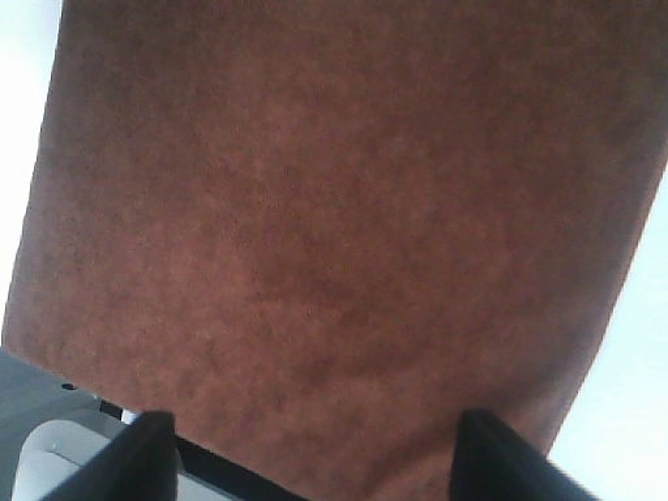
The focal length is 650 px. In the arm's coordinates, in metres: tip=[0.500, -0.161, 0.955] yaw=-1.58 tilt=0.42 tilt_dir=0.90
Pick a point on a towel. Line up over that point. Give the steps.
Towel: at (339, 222)
Going straight down, the gripper lands at: (435, 322)
Error right in the picture: about -0.043 m
Error up in the picture: about 0.043 m
Picture right, in the arm's axes = (cos(yaw), sin(yaw)) = (cos(-1.58), sin(-1.58)) = (-0.009, -1.000)
Picture up, in the arm's axes = (-sin(yaw), cos(yaw)) = (1.000, -0.009)
Move = error right * picture right + error up * picture up = -0.043 * (-0.009, -1.000) + 0.043 * (1.000, -0.009) = (0.043, 0.043) m
Goal = tip + move = (0.500, -0.161) + (0.043, 0.043) = (0.543, -0.118) m
Distance to move = sqrt(0.043^2 + 0.043^2) = 0.061 m
Lined up to begin with (within 0.02 m)? 0.061 >= 0.02, so no
